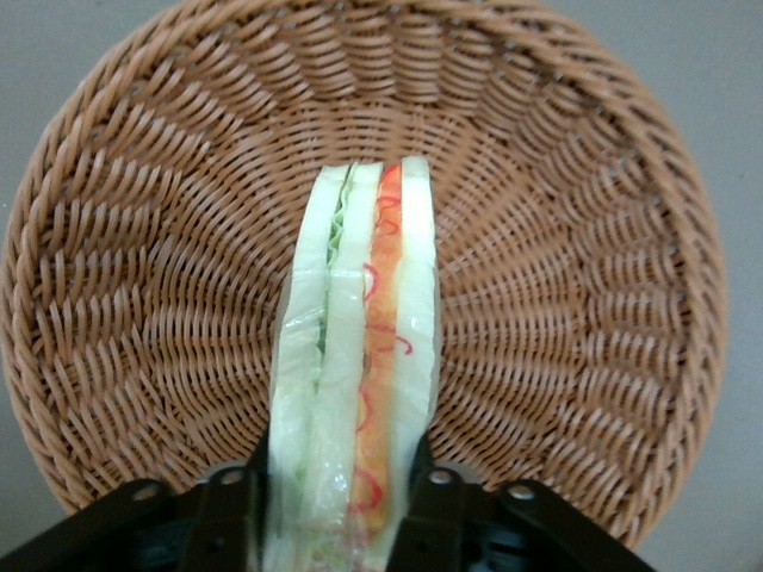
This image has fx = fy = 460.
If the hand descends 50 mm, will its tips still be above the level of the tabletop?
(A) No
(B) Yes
B
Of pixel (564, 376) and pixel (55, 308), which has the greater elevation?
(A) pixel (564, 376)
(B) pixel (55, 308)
B
